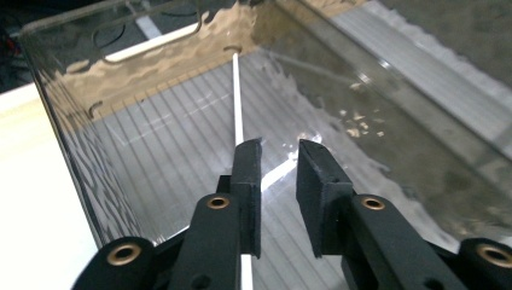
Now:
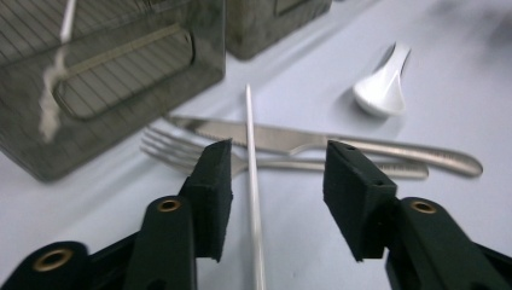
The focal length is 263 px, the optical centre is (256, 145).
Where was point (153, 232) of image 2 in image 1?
on the gripper
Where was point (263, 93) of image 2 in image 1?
out of view
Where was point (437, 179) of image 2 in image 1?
out of view
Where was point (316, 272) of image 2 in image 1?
out of view
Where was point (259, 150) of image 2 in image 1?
out of view
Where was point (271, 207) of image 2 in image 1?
out of view
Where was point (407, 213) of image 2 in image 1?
on the gripper
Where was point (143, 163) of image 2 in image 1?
out of view
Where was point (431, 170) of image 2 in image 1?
out of view
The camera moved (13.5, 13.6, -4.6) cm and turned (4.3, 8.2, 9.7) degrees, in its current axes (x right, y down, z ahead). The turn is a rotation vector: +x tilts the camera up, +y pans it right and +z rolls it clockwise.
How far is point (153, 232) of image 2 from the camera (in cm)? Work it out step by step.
In image 1: it moves with the camera, so can't triangulate
Depth ≈ 5.9 cm
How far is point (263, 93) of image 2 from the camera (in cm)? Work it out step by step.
In image 1: out of view, so can't triangulate
Depth ≈ 22.1 cm
